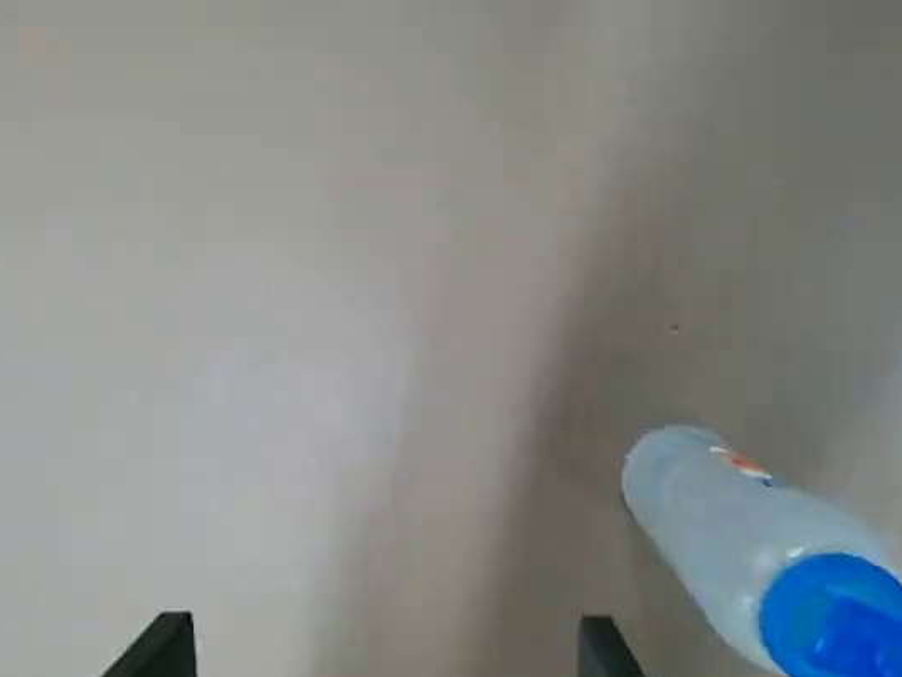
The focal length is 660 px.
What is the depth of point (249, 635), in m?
0.56
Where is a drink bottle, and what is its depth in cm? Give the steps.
Pixel: (736, 548)
Edge pixels: (733, 649), (828, 502)
Span in pixels = √((828 − 733)² + (649 − 502)²) = 175 px
Actual span ≈ 8.6 cm
Depth = focal length × actual span / span in pixels = 660 × 8.6 / 175 = 32.4 cm
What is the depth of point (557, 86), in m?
0.47
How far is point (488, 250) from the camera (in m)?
0.49
